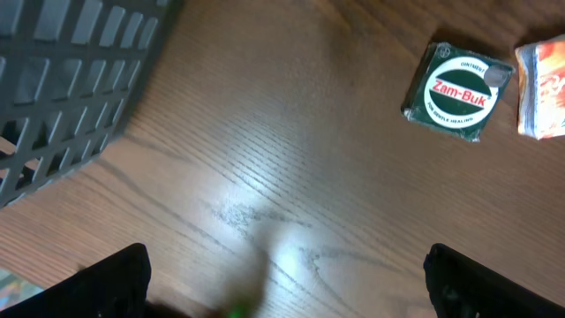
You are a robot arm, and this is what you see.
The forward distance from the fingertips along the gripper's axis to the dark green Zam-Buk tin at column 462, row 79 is 0.161 m.
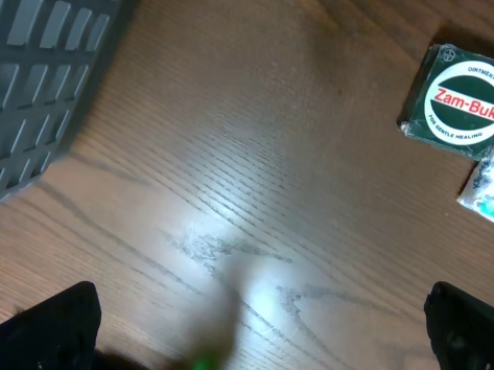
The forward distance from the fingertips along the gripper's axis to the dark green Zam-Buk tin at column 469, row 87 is 0.161 m.
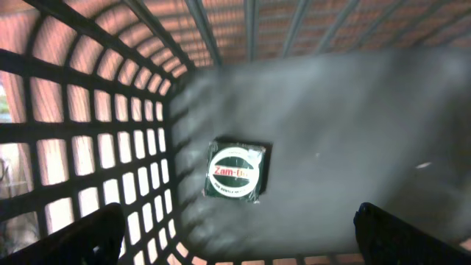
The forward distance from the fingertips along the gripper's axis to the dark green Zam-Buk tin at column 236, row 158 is 0.158 m.
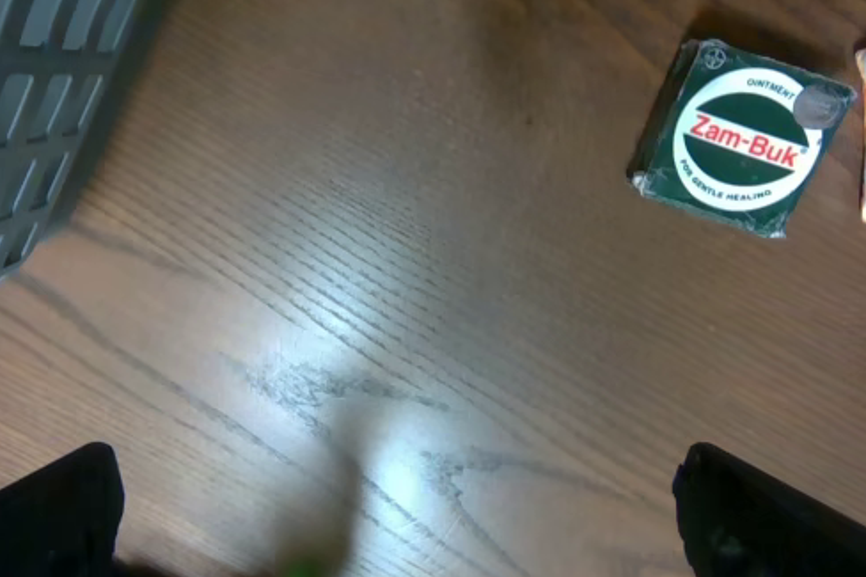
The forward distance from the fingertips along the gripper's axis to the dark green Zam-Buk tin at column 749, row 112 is 0.161 m.
